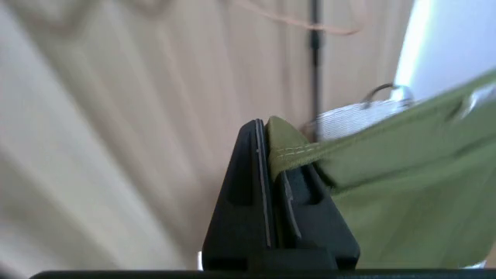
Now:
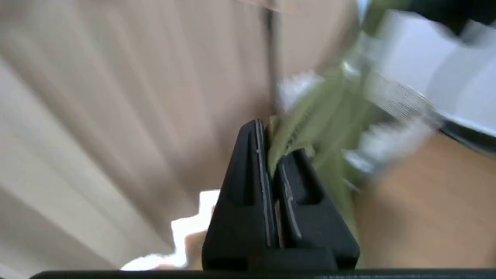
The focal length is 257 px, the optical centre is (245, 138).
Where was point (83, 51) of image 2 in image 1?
[131, 68]
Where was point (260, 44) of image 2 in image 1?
[304, 71]
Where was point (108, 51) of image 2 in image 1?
[154, 69]
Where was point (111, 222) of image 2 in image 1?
[137, 237]
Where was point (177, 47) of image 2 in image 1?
[220, 69]
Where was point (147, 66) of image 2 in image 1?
[190, 86]
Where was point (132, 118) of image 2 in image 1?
[169, 136]
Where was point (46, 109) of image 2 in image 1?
[91, 120]
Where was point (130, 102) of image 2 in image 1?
[169, 120]
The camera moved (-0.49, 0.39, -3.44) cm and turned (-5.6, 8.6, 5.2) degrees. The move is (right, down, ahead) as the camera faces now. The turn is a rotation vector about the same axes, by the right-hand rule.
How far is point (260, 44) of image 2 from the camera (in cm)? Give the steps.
Same point in image 1: (304, 71)
Lens distortion: small
Corrected for the turn = (304, 71) rotated by (5.6, -8.6, -5.2) degrees = (258, 42)
Shift in x = 258 - 260 = -2 px, too small to triangulate
Estimated depth: about 91.9 cm
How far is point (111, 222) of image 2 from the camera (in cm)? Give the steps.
Same point in image 1: (137, 237)
Lens distortion: small
Corrected for the turn = (137, 237) rotated by (5.6, -8.6, -5.2) degrees = (102, 227)
Shift in x = 102 - 111 = -9 px, too small to triangulate
Estimated depth: about 79.7 cm
